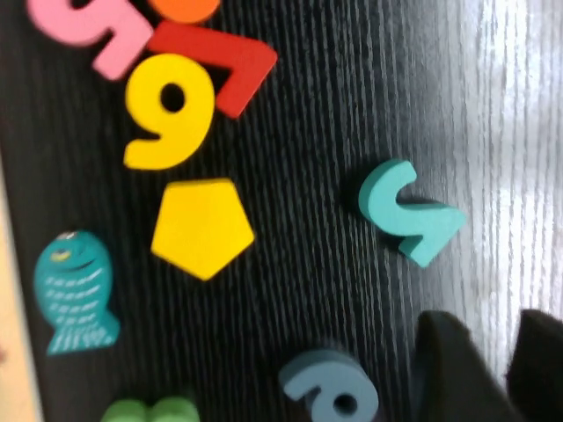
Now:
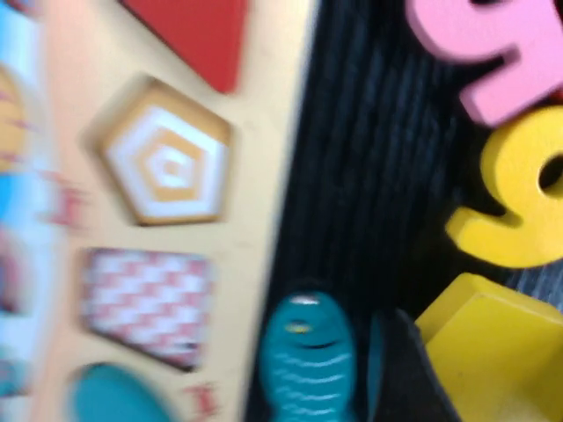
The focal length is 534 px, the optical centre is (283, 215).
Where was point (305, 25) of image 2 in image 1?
out of view
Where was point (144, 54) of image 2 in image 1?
out of view
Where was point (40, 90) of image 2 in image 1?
out of view
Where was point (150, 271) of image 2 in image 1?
out of view
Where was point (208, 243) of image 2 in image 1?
out of view
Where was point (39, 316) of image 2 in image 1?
out of view
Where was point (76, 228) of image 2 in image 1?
out of view
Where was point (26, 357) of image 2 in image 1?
out of view
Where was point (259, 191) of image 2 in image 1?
out of view
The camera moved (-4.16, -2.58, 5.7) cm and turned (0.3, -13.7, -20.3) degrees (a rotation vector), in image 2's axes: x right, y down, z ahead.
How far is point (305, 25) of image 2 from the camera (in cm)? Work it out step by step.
Same point in image 1: out of view, so can't triangulate
Depth by eye ≈ 10.8 cm
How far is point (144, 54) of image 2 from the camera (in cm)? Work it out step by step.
Same point in image 1: out of view, so can't triangulate
Depth by eye ≈ 10.8 cm
